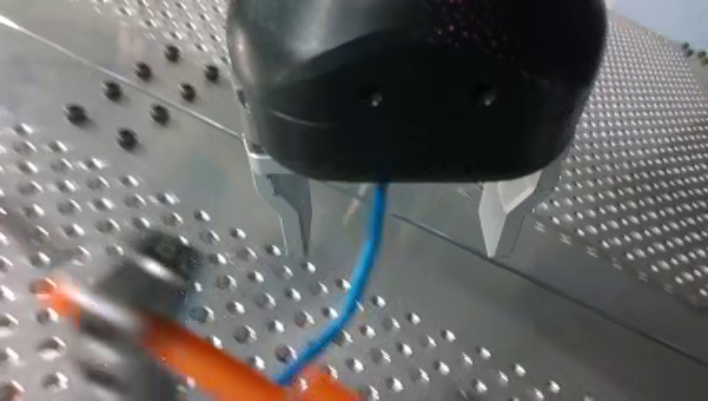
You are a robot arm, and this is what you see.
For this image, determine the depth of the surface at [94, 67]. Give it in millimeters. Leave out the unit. 310
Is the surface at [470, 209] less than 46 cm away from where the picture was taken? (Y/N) Y
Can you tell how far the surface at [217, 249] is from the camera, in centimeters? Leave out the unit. 24.8
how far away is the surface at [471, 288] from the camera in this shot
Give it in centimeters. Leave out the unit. 29.1
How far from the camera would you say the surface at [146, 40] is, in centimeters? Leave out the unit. 34.4
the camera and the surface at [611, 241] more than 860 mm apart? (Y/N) N
